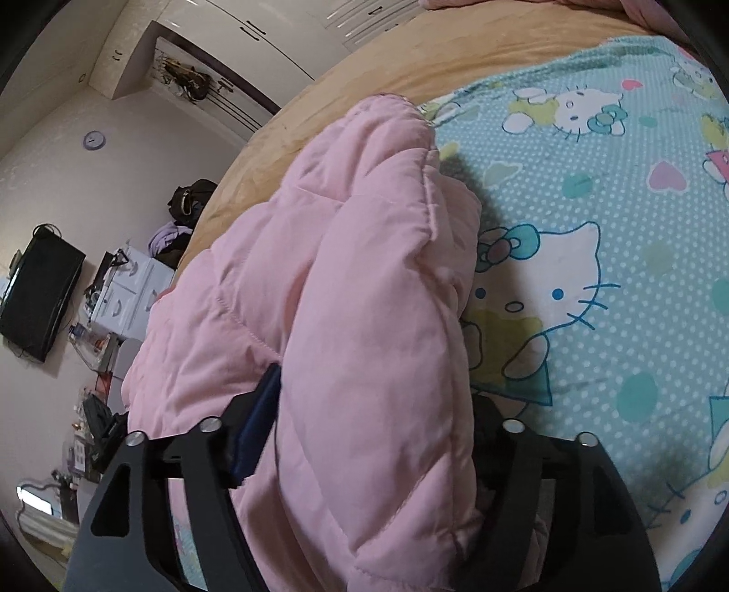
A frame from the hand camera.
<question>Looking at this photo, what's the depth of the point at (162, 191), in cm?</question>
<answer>188.5 centimetres</answer>
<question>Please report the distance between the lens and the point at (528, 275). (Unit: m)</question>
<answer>0.132 metres</answer>
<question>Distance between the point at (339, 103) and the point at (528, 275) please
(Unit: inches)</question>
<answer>23.6 inches</answer>
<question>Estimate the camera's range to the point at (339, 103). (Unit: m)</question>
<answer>0.521 metres</answer>
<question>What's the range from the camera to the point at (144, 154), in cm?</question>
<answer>175.1 centimetres</answer>
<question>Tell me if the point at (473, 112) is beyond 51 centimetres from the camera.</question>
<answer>no</answer>
